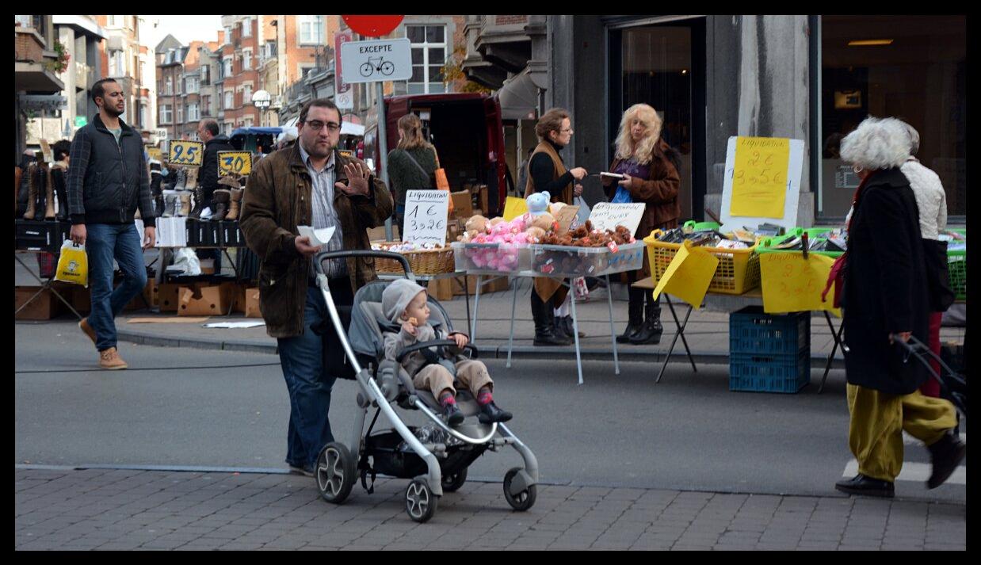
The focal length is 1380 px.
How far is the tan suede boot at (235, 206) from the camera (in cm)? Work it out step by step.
Opposite edges: (237, 189), (231, 220)
Real size ~ 35.7 cm
Size in pixels = sqrt((237 - 231)**2 + (220 - 189)**2) = 32 px
Depth = focal length * real size / size in pixels = 1380 * 35.7 / 32 = 1539.6 cm
